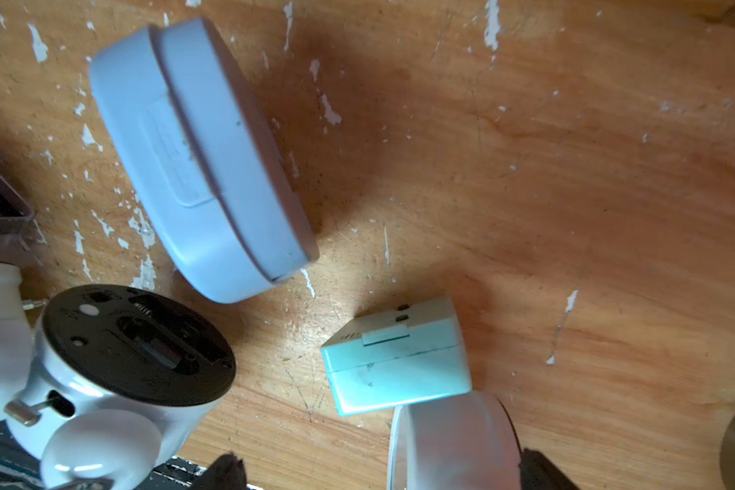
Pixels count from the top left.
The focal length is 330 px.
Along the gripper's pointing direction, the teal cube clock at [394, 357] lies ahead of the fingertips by 0.049 m.
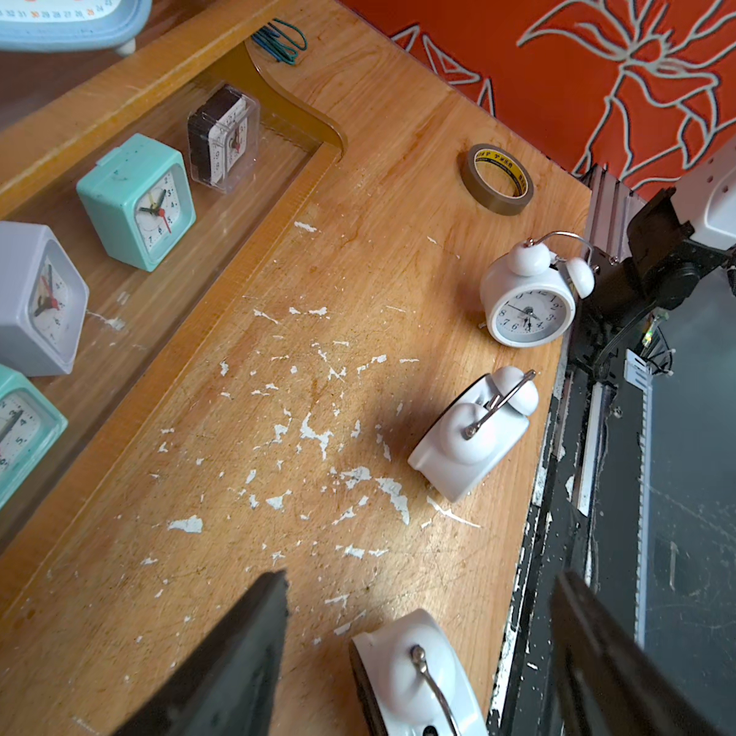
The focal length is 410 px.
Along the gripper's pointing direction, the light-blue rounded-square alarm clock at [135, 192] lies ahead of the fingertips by 0.201 m.
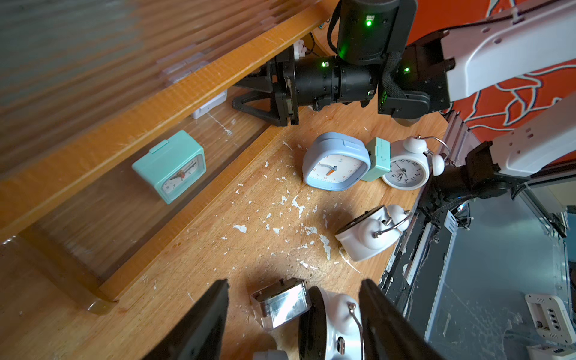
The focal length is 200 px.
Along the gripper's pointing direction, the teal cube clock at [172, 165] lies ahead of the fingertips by 0.118 m.
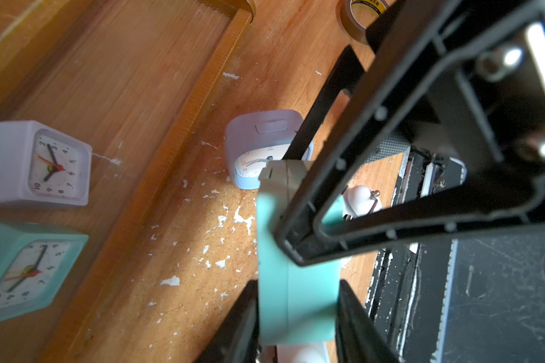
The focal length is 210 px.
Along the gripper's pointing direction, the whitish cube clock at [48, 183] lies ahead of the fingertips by 0.086 m.
